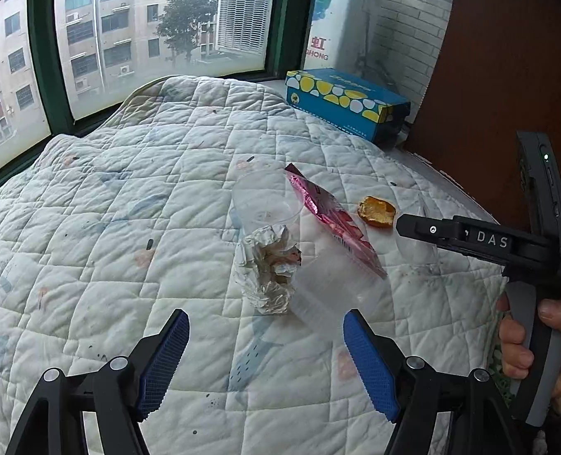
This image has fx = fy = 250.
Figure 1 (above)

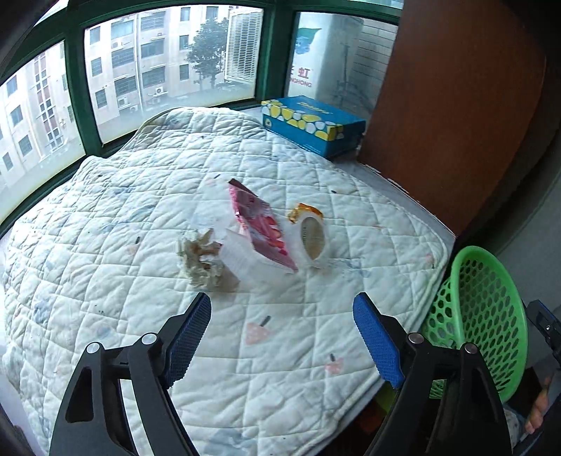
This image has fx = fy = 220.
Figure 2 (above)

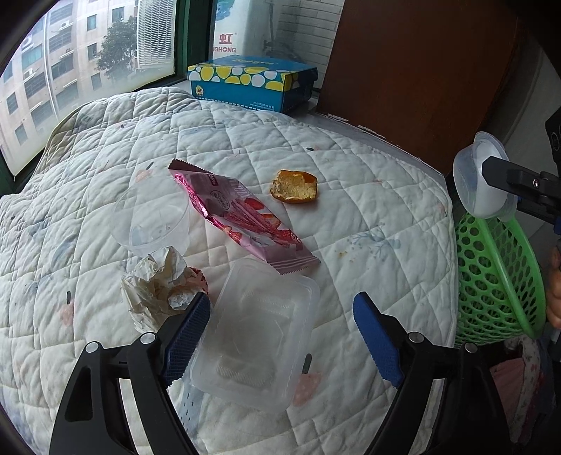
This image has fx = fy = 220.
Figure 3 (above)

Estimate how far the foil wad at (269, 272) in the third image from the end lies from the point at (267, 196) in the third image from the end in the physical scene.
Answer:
0.133 m
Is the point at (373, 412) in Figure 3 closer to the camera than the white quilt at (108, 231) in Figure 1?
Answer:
yes
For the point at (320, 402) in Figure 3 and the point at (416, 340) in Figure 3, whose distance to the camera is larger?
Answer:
the point at (320, 402) in Figure 3
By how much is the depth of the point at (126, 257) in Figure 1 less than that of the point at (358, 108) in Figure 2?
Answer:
0.736 m
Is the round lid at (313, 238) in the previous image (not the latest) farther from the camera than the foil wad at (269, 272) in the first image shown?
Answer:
yes
